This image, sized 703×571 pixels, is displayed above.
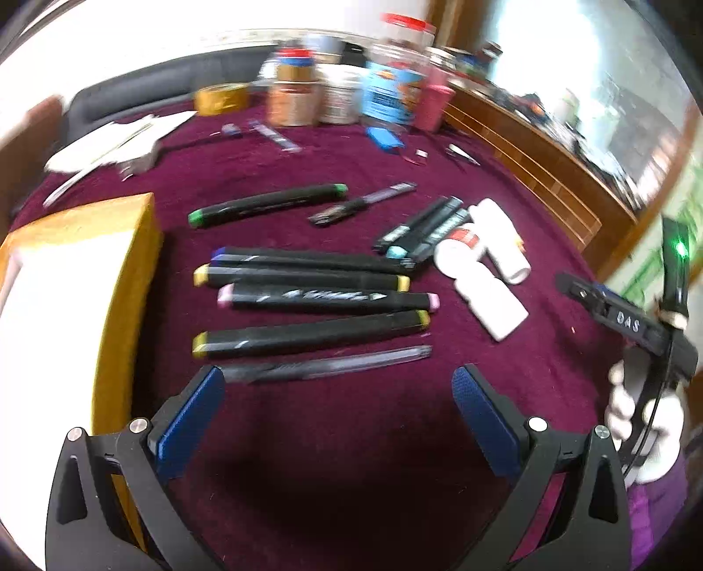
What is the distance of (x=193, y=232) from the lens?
0.693ft

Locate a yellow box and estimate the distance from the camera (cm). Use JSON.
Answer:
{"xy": [128, 281], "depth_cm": 13.1}

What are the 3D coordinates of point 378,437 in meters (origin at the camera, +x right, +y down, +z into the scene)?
(0.024, 0.086, 0.139)

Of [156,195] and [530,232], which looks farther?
[530,232]

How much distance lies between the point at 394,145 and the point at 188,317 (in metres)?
0.359

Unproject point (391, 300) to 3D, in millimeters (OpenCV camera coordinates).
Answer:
(37, 8, 185)

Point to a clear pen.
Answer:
[334,365]

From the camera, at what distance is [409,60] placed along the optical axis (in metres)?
0.320

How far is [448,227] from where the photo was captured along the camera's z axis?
25.1 centimetres

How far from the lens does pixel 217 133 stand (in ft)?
1.122

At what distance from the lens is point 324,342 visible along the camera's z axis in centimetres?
16.2

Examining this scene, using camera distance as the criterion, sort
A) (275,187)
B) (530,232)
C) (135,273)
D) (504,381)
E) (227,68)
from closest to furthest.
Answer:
1. (135,273)
2. (504,381)
3. (275,187)
4. (530,232)
5. (227,68)

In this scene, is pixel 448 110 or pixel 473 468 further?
pixel 448 110

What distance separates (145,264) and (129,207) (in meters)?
0.072

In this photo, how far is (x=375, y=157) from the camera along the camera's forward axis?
13.77 inches

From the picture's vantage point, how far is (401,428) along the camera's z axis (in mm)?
144

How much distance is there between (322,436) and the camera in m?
0.135

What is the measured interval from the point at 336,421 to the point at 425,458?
59 millimetres

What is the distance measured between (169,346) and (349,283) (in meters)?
0.131
